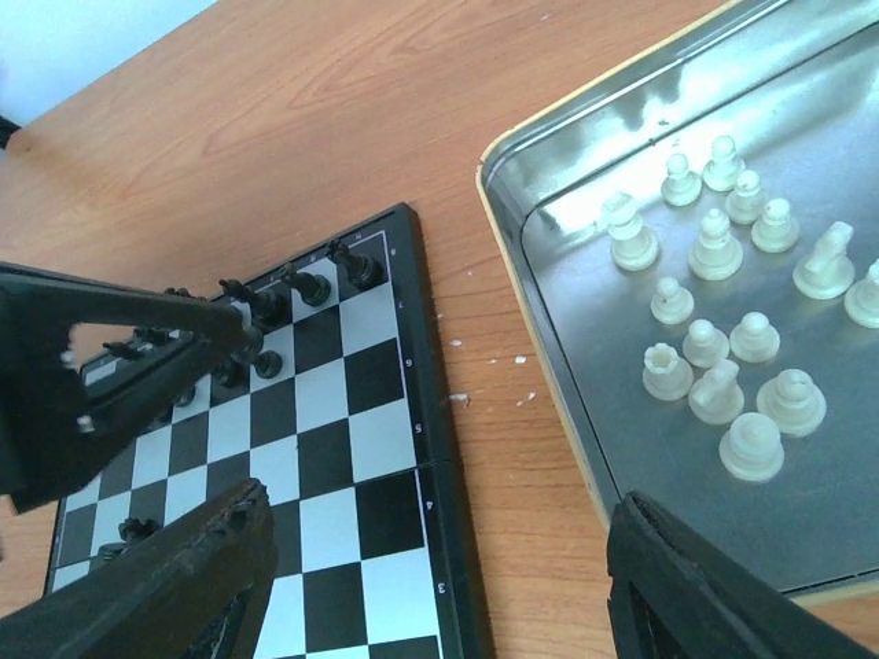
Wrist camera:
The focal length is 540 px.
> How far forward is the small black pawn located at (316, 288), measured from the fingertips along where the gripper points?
around 19.2 centimeters
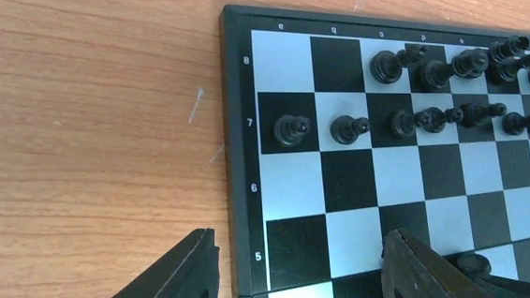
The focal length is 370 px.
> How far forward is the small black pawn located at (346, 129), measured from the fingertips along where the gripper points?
around 10.0 centimeters
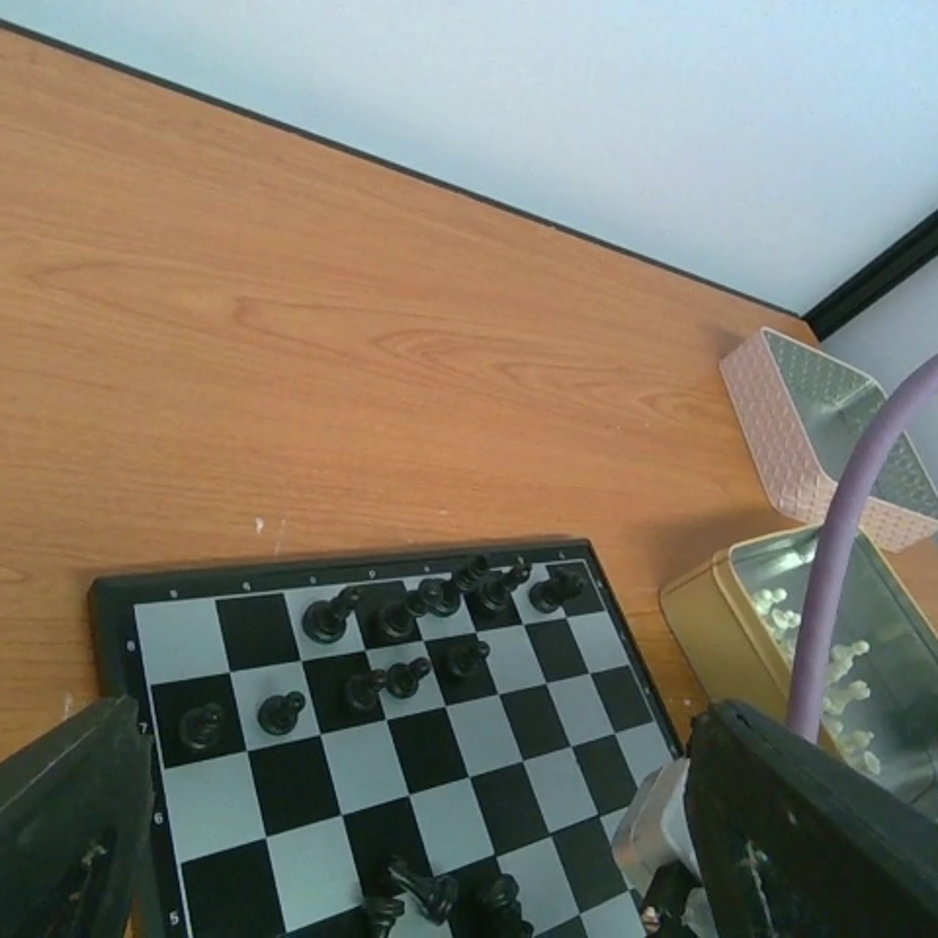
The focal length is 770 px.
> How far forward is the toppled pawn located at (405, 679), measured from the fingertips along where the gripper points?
around 19.4 centimeters
